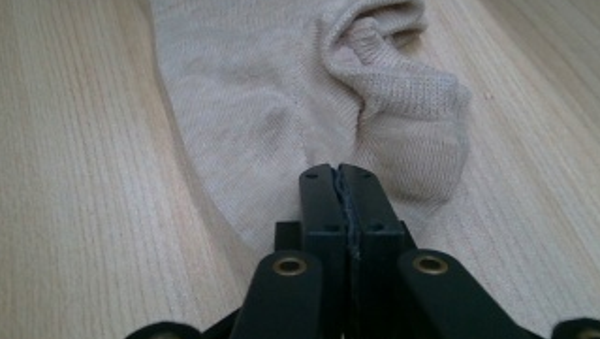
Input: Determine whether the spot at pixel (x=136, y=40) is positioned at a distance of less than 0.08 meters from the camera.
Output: No.
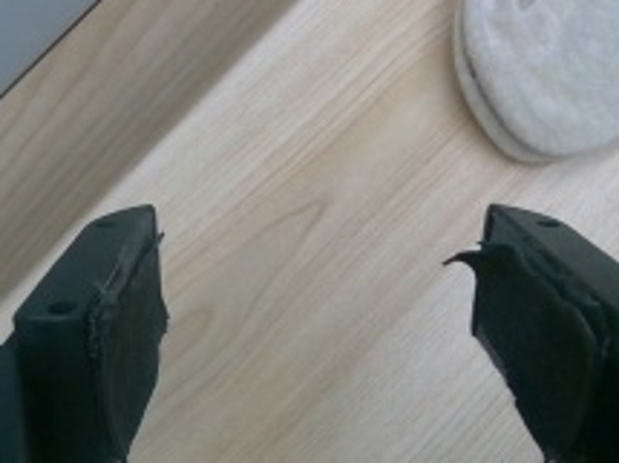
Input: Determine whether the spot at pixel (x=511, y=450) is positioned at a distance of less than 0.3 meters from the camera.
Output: Yes.
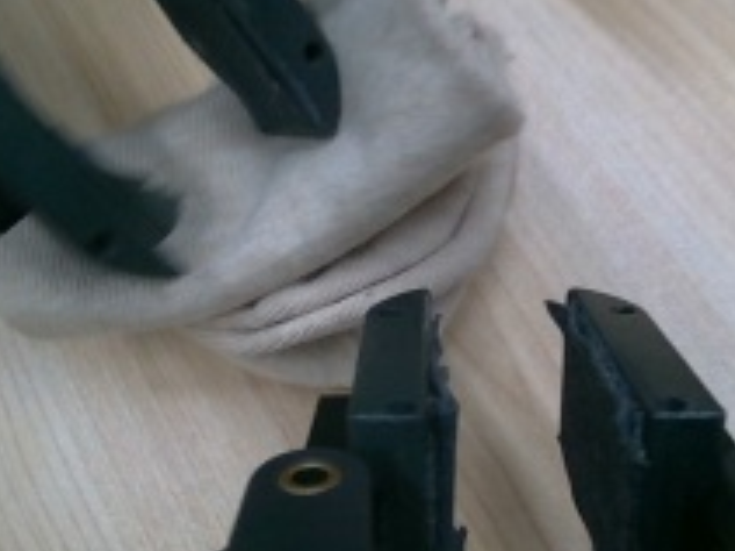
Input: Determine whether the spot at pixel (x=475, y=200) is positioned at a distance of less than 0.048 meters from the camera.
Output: No.
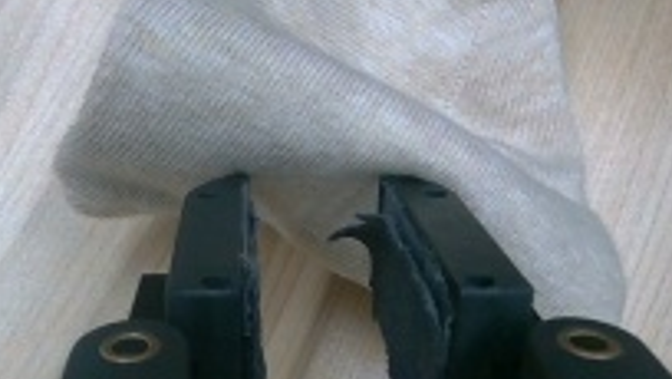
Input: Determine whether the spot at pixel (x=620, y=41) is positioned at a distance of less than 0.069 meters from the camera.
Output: No.
